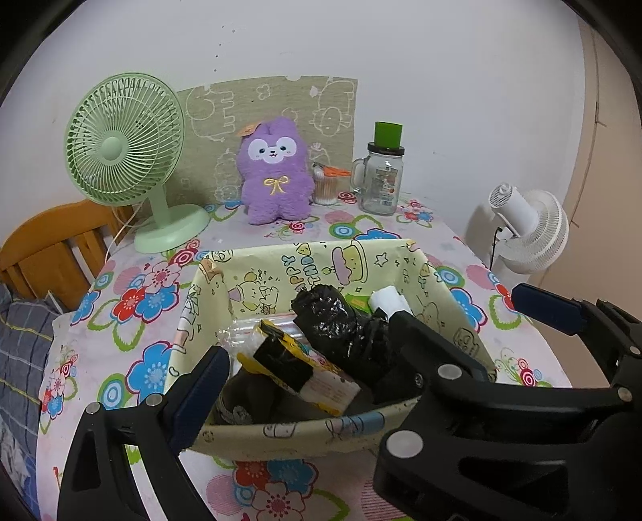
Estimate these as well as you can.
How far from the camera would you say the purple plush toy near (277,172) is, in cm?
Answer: approximately 40.6 cm
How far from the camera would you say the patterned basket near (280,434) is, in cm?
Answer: approximately 9.5 cm
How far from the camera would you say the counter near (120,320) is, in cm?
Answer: approximately 25.4 cm
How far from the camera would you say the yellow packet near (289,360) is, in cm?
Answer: approximately 13.2 cm
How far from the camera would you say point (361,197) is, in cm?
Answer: approximately 47.9 cm
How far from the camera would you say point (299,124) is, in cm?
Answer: approximately 45.8 cm
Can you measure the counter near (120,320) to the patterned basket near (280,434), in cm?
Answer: approximately 30.8 cm
